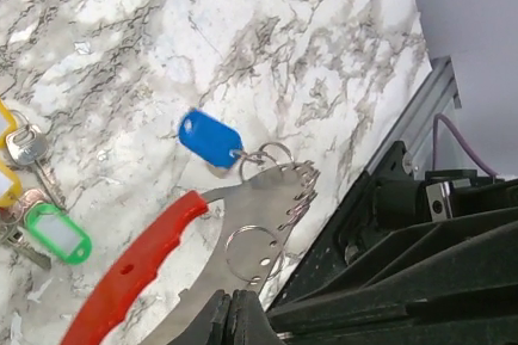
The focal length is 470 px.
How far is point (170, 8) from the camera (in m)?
0.345
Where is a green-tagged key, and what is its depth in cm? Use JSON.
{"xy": [45, 223], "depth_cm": 28.5}
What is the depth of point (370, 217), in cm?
57.0
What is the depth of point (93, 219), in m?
0.313
